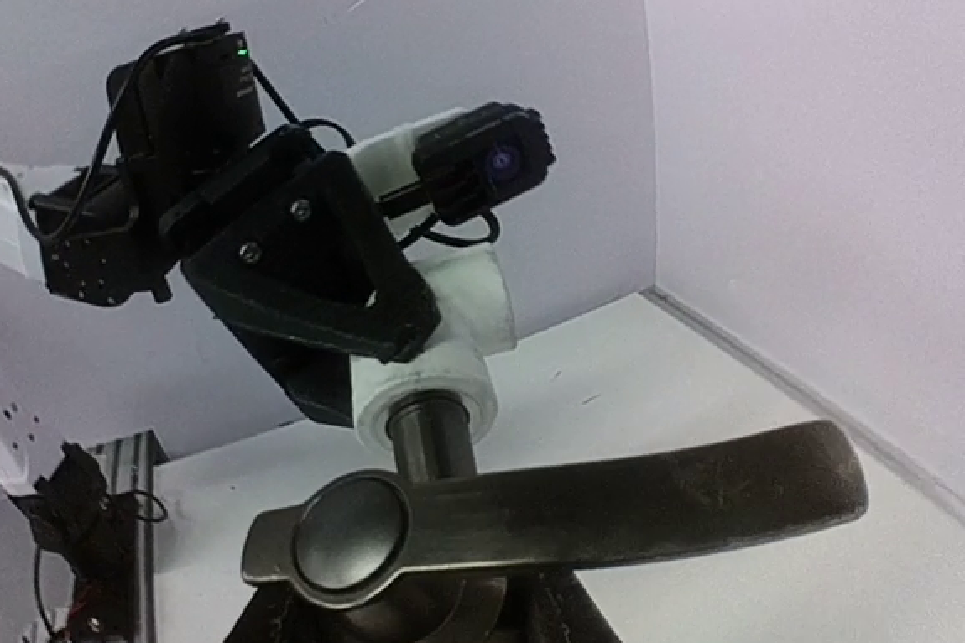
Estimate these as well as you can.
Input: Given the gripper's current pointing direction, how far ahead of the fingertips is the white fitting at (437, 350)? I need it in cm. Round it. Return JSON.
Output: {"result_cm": 6}
